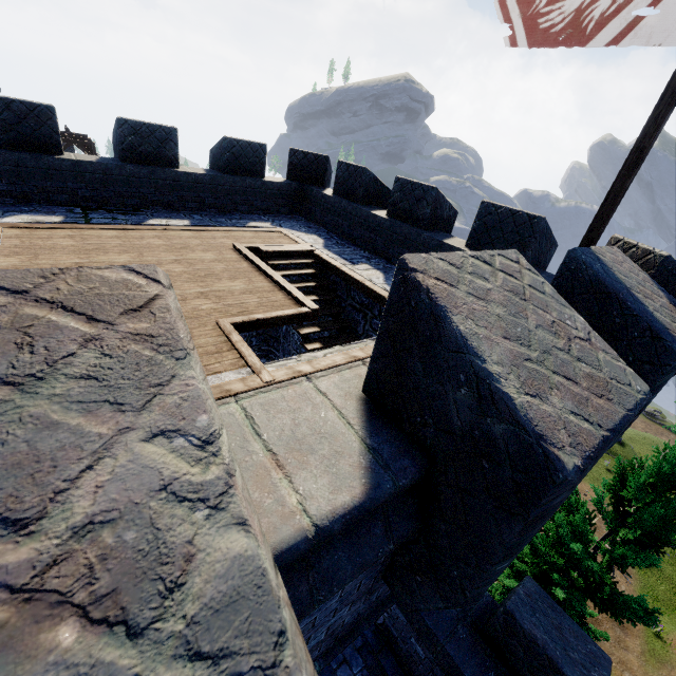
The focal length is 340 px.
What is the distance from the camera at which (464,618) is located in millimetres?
5613

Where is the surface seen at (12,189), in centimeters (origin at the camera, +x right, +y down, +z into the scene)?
(-713, -325, 739)

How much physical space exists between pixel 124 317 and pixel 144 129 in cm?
994

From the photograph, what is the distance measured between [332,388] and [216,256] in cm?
564

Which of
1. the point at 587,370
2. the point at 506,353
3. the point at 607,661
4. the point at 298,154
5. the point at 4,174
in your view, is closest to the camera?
the point at 506,353

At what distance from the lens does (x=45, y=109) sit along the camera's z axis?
7.26 m

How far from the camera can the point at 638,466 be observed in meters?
9.35

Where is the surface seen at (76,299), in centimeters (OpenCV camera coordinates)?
(-75, -11, 97)

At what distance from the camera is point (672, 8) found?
13.1ft

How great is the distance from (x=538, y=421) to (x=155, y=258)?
22.0 feet

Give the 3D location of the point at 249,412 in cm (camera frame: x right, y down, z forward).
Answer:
(-52, 44, 200)

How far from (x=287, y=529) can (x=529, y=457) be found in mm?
1105

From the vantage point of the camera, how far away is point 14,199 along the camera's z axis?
749cm

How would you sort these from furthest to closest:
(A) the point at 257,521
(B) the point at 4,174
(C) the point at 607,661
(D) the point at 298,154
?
(D) the point at 298,154 > (B) the point at 4,174 > (C) the point at 607,661 > (A) the point at 257,521

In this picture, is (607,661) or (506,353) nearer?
(506,353)

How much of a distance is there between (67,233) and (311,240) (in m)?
5.35

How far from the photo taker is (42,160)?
24.4 ft

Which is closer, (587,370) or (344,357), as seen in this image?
(587,370)

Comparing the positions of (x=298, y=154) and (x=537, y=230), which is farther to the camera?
(x=298, y=154)

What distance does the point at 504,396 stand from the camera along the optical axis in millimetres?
1550

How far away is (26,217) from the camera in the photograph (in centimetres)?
689

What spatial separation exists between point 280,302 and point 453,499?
439cm

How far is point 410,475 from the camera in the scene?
186 cm
